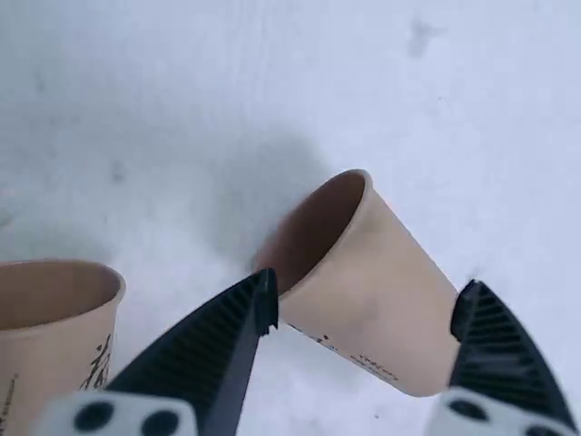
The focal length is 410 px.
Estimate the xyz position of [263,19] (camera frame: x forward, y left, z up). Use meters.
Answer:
(0.200, 0.017, 0.097)

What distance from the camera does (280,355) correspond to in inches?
8.54

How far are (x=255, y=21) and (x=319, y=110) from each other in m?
0.052

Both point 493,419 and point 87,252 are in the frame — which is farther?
point 87,252

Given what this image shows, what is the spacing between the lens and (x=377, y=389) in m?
0.225

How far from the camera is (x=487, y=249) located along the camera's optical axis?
22.5 centimetres

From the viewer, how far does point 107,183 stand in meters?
0.198

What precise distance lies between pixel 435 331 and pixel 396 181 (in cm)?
8.1

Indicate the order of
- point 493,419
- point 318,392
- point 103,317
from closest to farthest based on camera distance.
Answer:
1. point 493,419
2. point 103,317
3. point 318,392

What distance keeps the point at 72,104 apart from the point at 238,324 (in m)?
0.150

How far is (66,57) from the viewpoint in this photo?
19.1cm

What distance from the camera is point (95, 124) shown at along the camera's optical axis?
0.195m

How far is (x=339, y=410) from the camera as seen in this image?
224mm

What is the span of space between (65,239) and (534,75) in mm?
254

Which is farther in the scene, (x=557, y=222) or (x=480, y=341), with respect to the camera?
(x=557, y=222)

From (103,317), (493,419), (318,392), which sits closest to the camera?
(493,419)

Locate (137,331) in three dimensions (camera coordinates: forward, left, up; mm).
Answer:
(207, 81, -57)

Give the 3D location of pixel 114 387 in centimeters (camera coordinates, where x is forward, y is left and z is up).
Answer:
(8.3, 3.7, -3.4)

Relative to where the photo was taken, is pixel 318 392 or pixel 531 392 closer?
pixel 531 392

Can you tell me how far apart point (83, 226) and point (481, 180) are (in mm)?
205

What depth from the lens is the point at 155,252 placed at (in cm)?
20.4

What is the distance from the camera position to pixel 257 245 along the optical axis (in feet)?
0.687

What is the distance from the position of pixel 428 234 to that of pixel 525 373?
0.138 m
